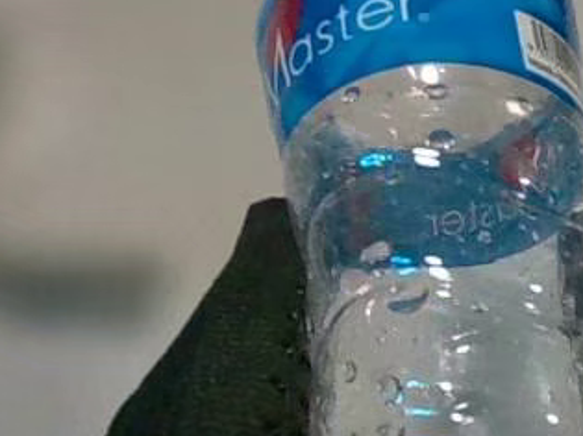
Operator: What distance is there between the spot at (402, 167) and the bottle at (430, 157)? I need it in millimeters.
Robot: Approximately 3 millimeters.
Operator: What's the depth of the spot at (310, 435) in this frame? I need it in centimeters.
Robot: Approximately 7.5 centimeters.
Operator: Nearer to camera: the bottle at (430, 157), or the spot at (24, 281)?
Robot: The bottle at (430, 157).
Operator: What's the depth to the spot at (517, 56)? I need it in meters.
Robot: Approximately 0.094 meters.
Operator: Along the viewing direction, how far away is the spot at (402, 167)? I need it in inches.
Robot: Approximately 3.4 inches.
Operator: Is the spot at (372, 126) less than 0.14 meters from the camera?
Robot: Yes.
